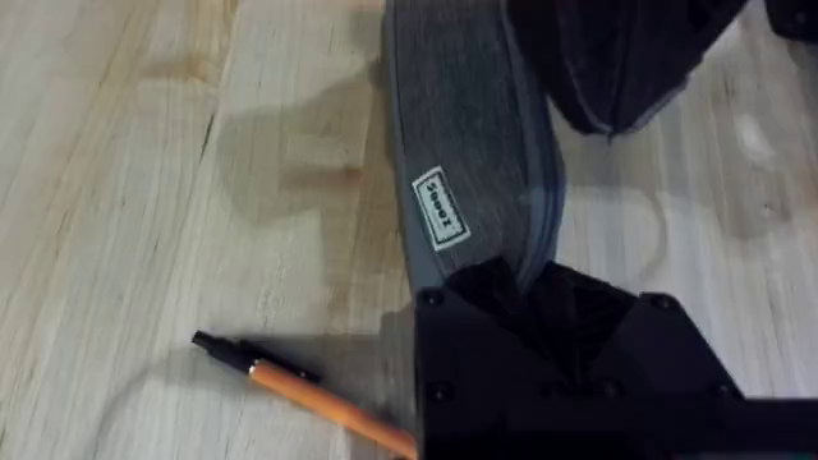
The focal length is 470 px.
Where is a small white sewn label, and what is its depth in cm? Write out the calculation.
Position in the image: (447, 225)
Edge pixels: (423, 175), (453, 244)
Size in the image = sqrt((453 - 423)^2 + (244 - 175)^2) = 75 px
Real size ≈ 3.7 cm
Distance from the camera = focal length * real size / size in the image = 470 * 3.7 / 75 = 23.2 cm
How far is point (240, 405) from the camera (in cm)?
22.3
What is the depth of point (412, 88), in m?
0.228
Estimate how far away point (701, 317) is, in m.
0.267
